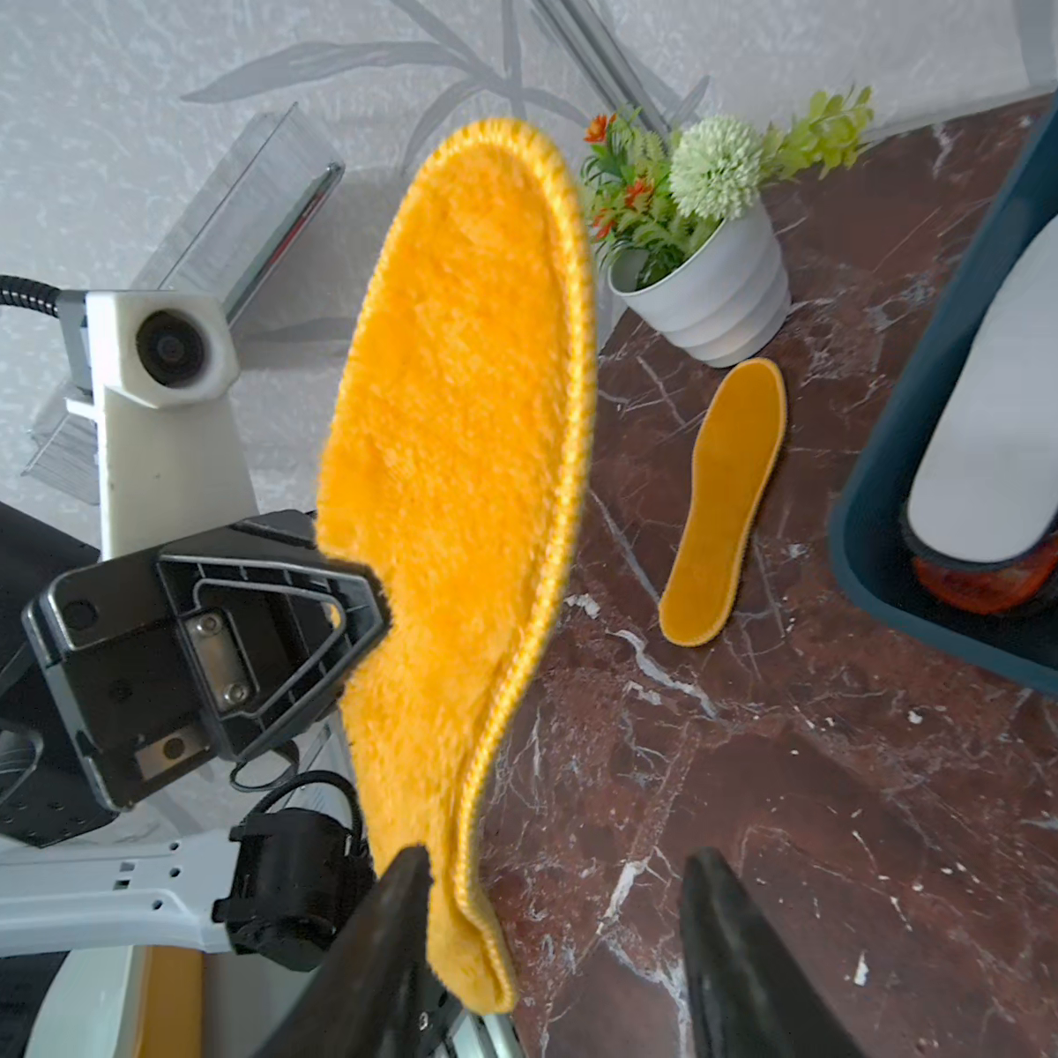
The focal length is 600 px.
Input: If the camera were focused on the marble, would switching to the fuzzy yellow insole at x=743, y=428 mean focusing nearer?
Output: no
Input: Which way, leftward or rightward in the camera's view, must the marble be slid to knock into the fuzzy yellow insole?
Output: leftward
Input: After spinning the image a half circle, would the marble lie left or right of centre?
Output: left
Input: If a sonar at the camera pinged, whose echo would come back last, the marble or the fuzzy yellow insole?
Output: the fuzzy yellow insole
